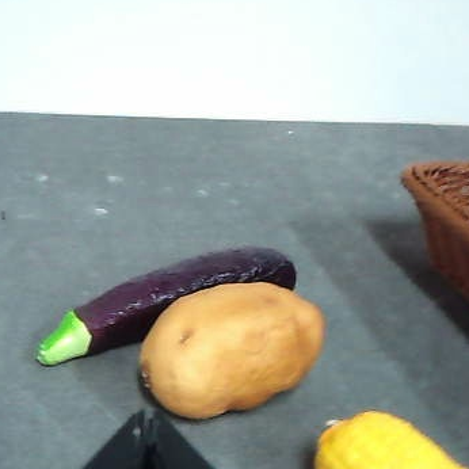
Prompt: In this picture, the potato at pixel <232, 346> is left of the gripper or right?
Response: Right, no doubt.

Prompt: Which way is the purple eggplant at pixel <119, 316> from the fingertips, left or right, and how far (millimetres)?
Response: Estimate: 15 millimetres to the left.

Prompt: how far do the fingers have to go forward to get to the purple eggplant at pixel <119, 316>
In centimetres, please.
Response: 19.5 centimetres ahead.

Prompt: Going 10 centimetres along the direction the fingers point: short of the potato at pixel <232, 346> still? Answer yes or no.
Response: Yes

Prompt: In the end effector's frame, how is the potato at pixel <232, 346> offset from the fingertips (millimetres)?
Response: Move 39 millimetres to the right, 42 millimetres down and 140 millimetres forward.

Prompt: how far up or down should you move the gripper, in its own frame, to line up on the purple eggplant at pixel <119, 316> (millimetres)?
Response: Go 49 millimetres down.

